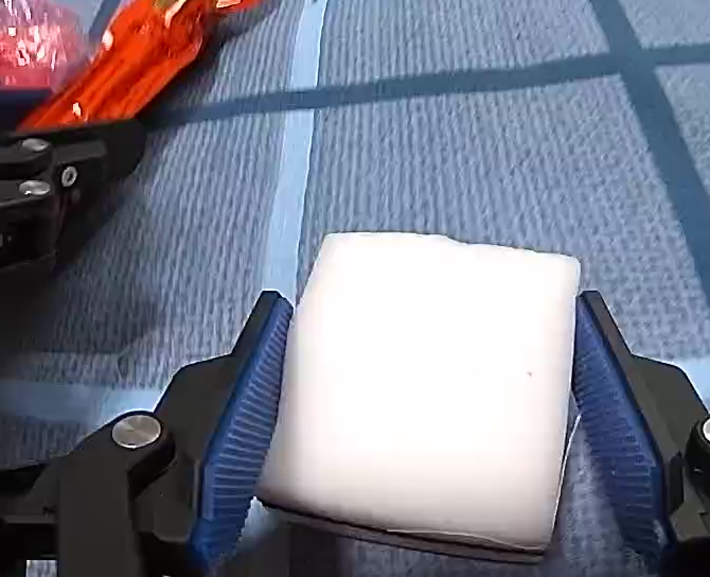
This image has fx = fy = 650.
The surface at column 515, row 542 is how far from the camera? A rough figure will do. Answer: I'd estimate 0.10 m.
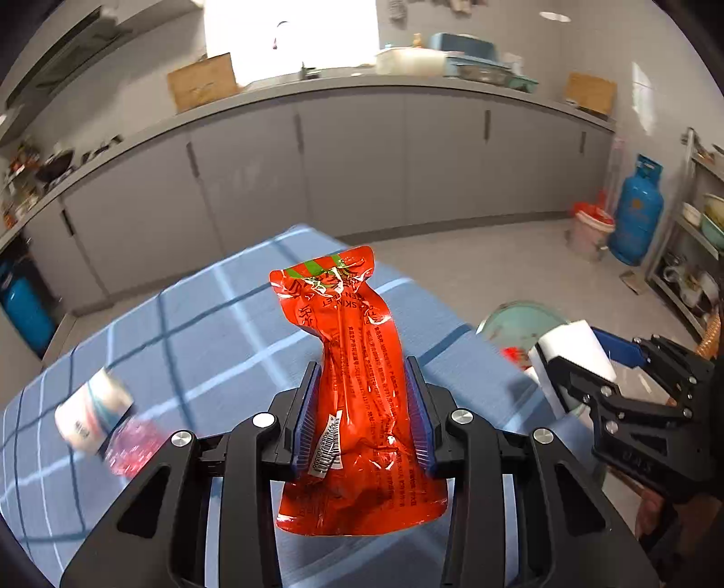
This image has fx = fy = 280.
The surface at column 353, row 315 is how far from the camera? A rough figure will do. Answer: I'd estimate 0.14 m.
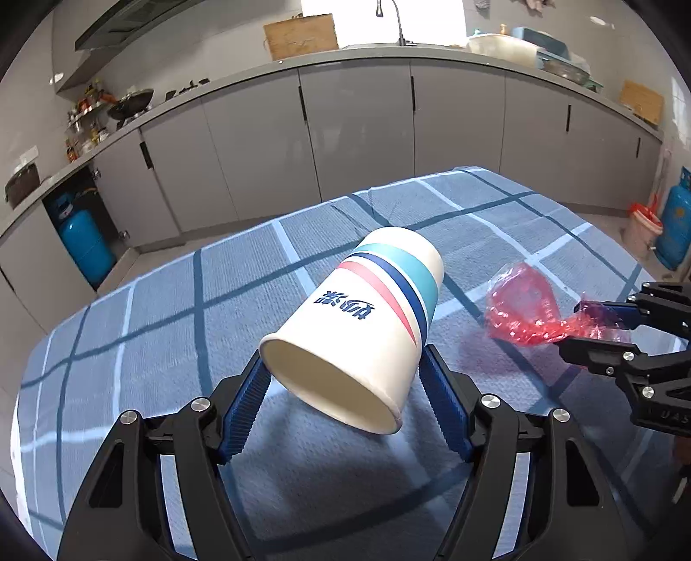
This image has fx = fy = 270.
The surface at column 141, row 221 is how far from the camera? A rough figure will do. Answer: I'd estimate 1.19 m.
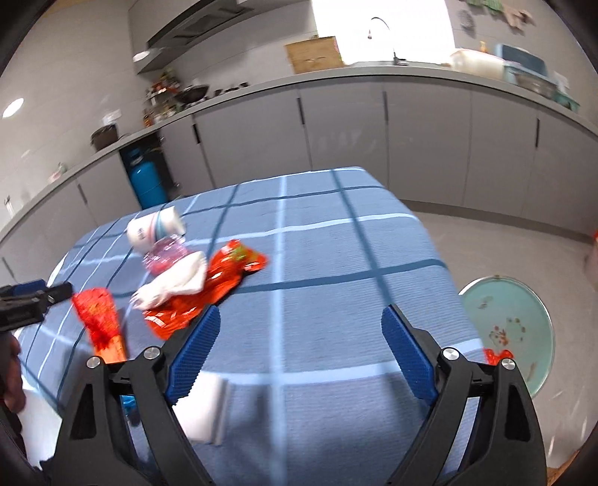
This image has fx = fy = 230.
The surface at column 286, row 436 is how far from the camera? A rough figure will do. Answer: I'd estimate 0.12 m.
